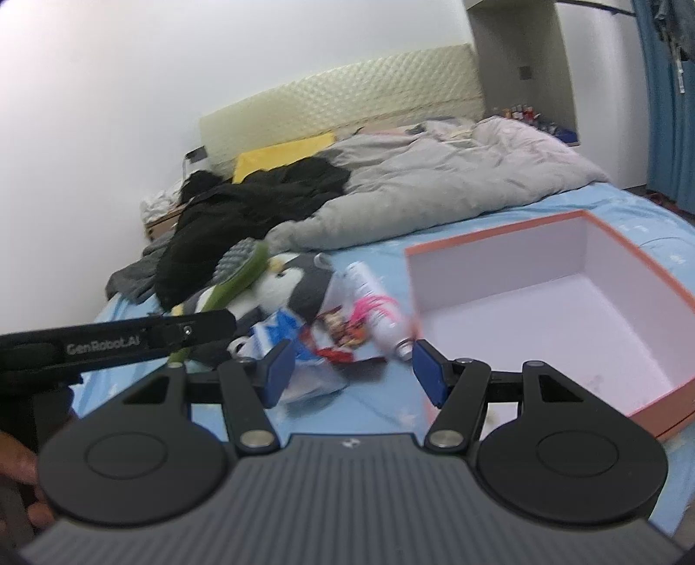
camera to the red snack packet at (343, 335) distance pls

roughly 490 mm

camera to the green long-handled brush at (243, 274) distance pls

roughly 505 mm

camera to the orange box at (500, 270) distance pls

roughly 463 mm

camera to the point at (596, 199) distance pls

roughly 637 mm

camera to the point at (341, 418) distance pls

roughly 372 mm

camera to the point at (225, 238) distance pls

roughly 712 mm

